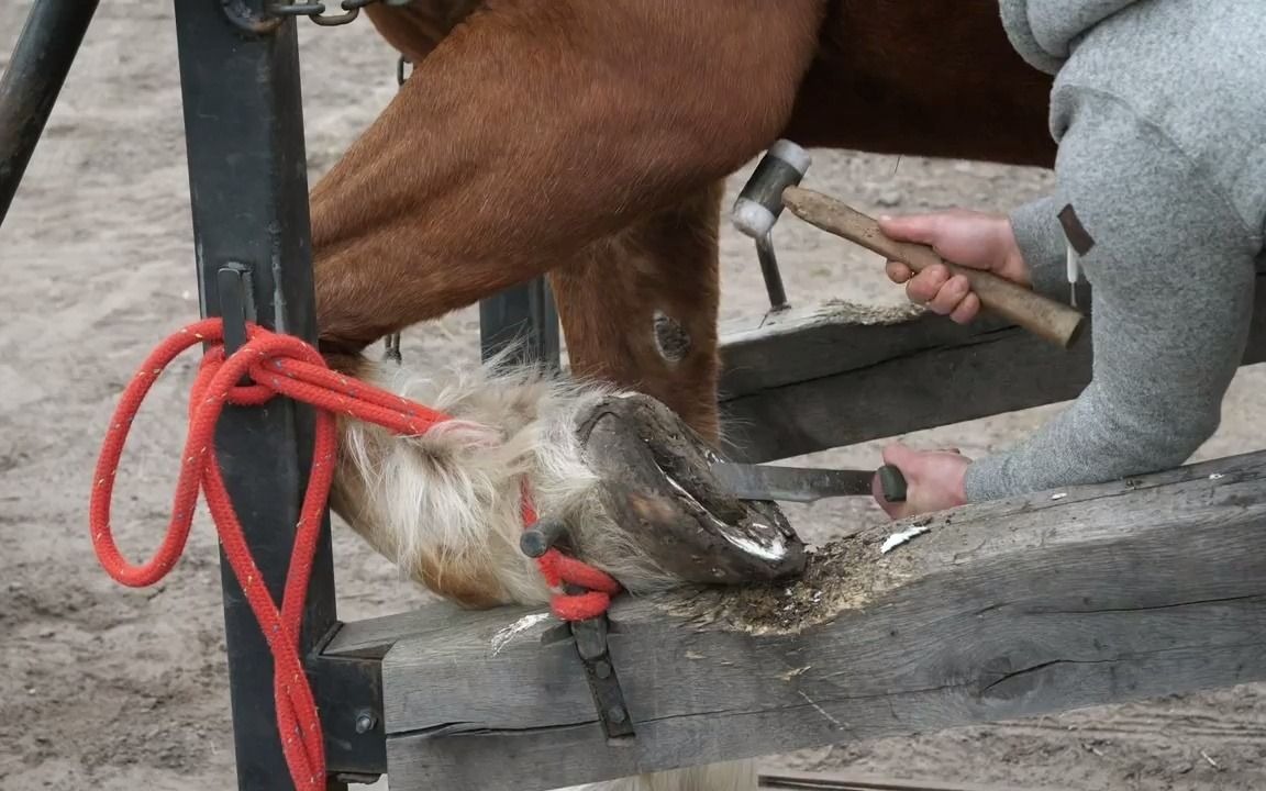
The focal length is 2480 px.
estimated depth of the hammer at pixel (869, 236) (m): 2.12
distance camera to the surface at (896, 578) (m): 1.89
camera-to-surface at (1070, 488) distance (m): 1.91
the surface at (844, 322) minus the surface at (1251, 546) depth (m): 0.95
the surface at (844, 322) to the hammer at pixel (869, 236) straight line (m): 0.66
